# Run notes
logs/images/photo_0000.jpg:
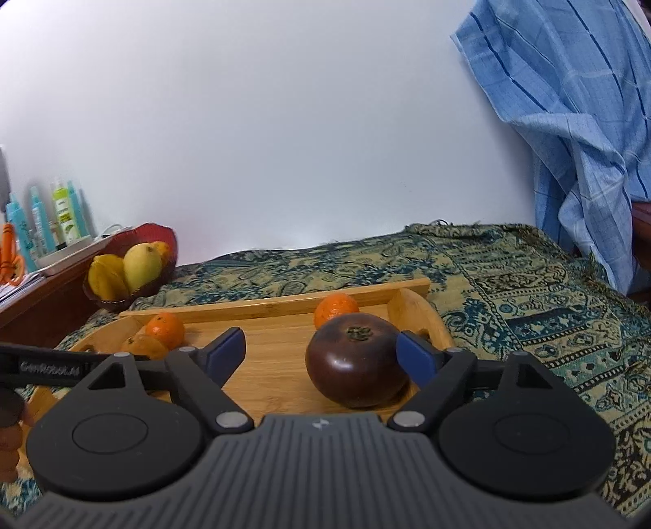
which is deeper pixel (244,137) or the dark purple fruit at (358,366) pixel (244,137)
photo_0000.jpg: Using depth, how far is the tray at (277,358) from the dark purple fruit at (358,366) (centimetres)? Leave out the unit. 9.6
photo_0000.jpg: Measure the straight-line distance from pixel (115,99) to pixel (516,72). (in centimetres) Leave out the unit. 94.4
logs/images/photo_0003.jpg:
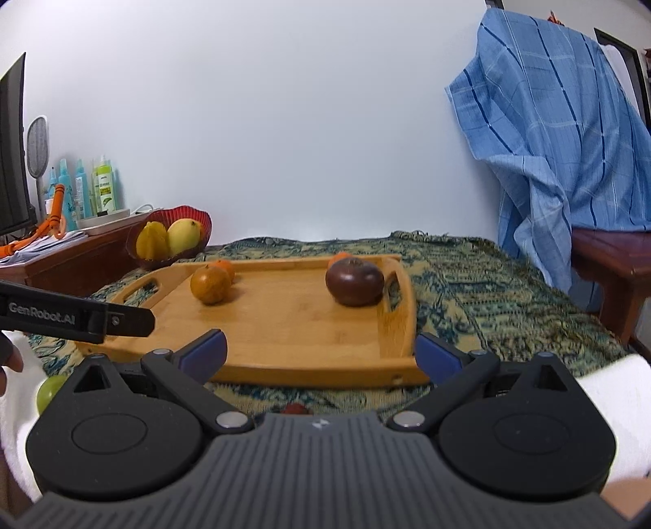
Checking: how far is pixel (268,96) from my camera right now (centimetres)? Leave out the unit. 72.1
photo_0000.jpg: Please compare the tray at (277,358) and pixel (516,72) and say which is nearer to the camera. tray at (277,358)
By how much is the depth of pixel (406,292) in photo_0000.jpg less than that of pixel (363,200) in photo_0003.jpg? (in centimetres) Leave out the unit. 52.3
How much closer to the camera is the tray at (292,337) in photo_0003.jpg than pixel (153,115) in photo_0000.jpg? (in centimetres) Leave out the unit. 30.7
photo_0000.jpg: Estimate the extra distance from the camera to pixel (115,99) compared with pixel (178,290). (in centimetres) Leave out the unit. 16.3
